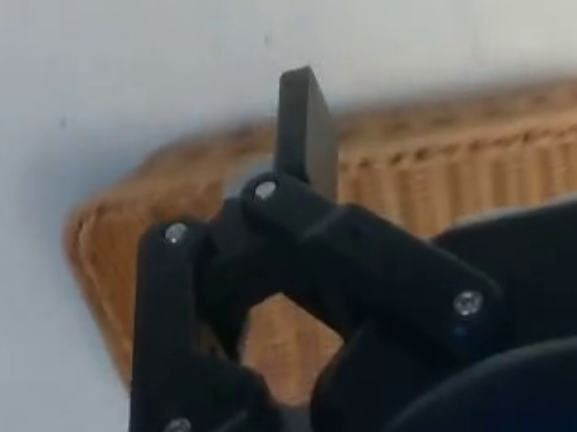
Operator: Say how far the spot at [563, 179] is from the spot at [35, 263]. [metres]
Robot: About 0.291 metres.
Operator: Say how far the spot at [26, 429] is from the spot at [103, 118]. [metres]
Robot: About 0.243 metres.
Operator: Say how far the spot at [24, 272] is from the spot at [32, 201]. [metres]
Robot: About 0.051 metres.
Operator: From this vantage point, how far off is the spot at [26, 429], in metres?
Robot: About 0.714 metres.
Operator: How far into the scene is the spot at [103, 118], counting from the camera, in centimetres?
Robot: About 56.8 centimetres.
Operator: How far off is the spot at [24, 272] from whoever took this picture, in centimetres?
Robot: About 63.3 centimetres.
